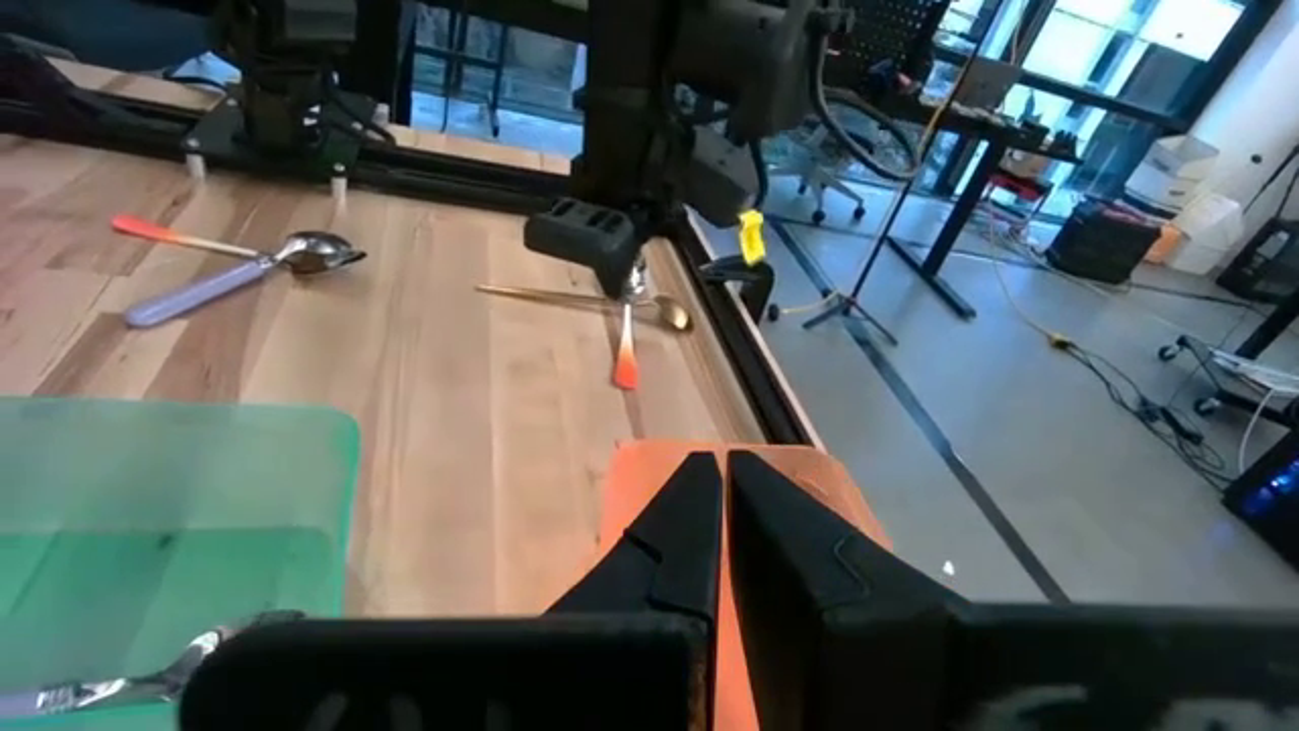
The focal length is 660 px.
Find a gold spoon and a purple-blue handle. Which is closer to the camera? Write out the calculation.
Gold spoon: at (670, 311), depth ≈ 55.5 cm
Purple-blue handle: at (155, 311), depth ≈ 38.9 cm
Depths: 38.9 < 55.5
Answer: purple-blue handle
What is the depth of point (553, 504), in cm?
36.3
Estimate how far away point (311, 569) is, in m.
0.292
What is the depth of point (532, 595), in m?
0.314
